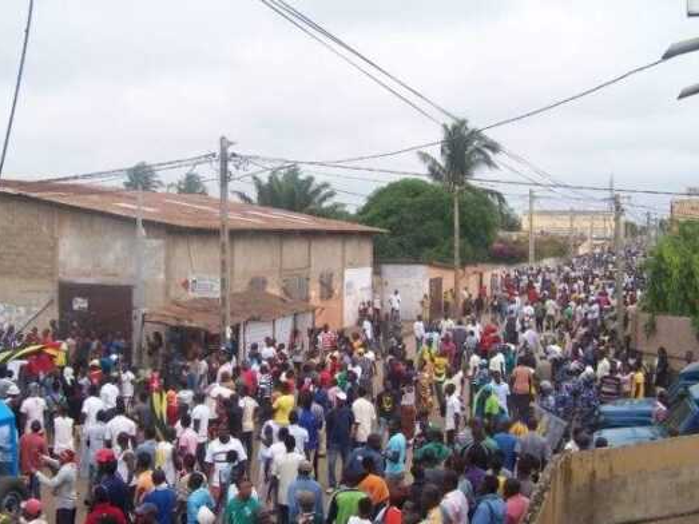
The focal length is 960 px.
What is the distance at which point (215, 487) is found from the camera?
9.60 metres

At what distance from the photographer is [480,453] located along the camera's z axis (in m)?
9.14

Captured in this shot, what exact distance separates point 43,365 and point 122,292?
7332 millimetres

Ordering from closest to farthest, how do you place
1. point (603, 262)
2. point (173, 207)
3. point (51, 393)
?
1. point (51, 393)
2. point (173, 207)
3. point (603, 262)

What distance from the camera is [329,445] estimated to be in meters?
12.4

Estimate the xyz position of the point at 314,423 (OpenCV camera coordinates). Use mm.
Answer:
(-431, 1997, 11867)

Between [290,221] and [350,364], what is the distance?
1496cm

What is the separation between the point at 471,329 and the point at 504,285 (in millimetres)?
23418

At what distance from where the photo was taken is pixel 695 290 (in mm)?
23076

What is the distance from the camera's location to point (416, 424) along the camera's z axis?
13315mm

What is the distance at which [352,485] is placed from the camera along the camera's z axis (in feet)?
28.0

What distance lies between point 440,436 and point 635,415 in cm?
487

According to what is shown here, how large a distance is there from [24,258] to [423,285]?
17180 millimetres

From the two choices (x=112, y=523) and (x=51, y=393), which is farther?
(x=51, y=393)

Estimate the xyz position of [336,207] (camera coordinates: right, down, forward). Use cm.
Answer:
(-70, -283, 4998)

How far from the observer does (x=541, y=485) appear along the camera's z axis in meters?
7.97

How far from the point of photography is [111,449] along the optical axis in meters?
10.1

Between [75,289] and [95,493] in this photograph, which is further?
[75,289]

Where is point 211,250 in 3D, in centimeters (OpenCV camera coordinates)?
(-345, -29, 2391)

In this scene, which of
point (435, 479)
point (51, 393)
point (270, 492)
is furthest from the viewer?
point (51, 393)

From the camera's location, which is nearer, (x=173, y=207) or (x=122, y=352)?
(x=122, y=352)

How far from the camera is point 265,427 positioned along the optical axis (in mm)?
10666

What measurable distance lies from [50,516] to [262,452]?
3.03 m
